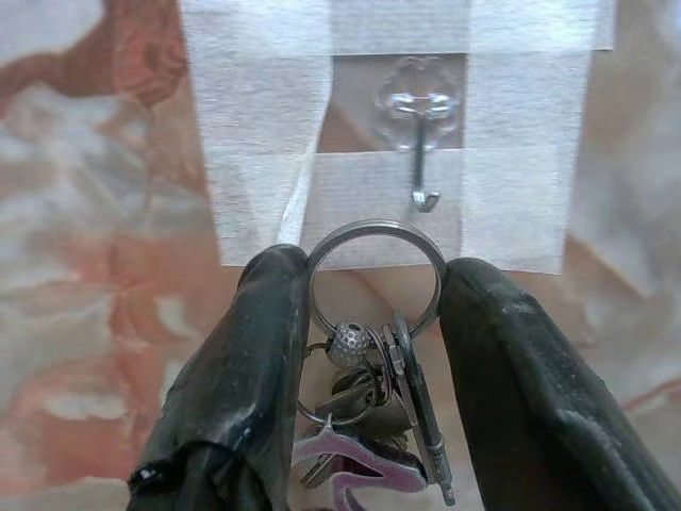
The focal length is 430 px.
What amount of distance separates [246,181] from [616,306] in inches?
5.06

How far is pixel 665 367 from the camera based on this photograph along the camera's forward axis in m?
0.164

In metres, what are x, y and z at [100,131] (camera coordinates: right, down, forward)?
(-0.058, -0.028, 0.104)

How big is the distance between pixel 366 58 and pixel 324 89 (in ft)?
0.041

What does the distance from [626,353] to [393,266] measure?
0.100m

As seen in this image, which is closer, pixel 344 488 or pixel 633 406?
pixel 344 488

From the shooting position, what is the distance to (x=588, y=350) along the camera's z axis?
153 millimetres

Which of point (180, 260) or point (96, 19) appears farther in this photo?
point (180, 260)

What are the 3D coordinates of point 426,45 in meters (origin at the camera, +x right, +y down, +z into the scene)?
(0.021, -0.049, 0.104)

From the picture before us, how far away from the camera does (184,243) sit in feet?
0.387

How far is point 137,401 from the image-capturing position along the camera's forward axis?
139 millimetres

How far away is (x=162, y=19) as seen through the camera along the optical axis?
9.6cm

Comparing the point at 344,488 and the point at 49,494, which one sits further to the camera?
the point at 49,494

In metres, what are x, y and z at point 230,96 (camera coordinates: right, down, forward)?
(-0.026, -0.036, 0.104)

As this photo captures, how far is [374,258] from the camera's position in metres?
0.126

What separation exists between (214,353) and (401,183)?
7.3 centimetres

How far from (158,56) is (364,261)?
0.240ft

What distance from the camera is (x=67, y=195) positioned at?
11.0 centimetres

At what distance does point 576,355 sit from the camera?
6.4cm

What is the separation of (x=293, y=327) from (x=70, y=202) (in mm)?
77

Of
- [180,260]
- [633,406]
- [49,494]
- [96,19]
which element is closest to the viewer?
[96,19]

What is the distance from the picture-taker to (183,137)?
0.107 metres

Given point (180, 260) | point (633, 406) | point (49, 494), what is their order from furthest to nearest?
point (633, 406) > point (49, 494) > point (180, 260)
